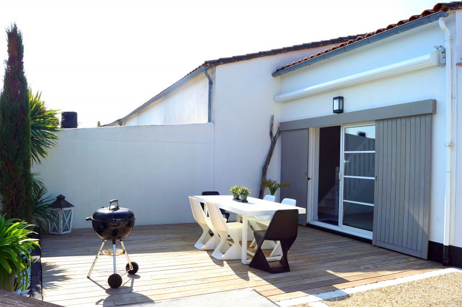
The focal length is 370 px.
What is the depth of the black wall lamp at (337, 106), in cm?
764.8
